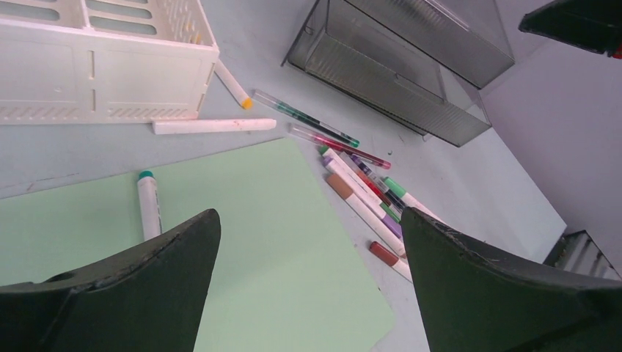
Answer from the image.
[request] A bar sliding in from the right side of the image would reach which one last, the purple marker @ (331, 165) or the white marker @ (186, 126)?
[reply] the white marker
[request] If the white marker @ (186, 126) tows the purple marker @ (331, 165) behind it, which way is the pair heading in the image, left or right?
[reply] left
